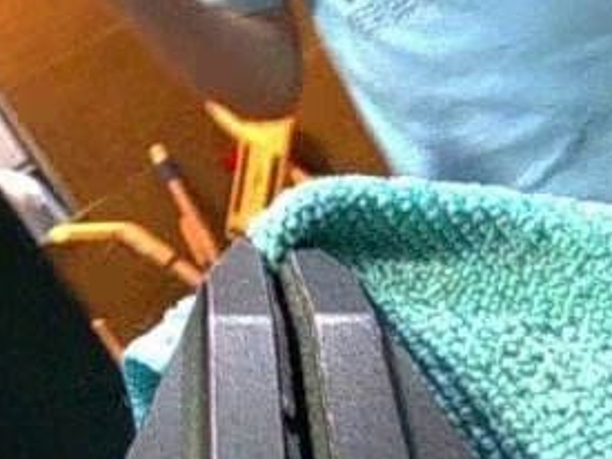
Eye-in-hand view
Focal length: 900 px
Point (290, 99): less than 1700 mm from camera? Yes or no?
Yes
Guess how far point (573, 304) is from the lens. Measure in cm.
The distance between the lens and point (573, 304) is 10.9 cm.
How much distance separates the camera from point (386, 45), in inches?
The estimated depth of point (386, 45) from the camera is 27.8 in.
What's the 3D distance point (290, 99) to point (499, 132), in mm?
The Euclidean distance from point (290, 99) to point (499, 132) measures 167 mm.
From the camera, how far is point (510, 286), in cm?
The estimated depth of point (510, 286) from the camera is 11.1 cm.
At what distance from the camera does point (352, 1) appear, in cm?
The distance between the lens and point (352, 1) is 70.6 cm.
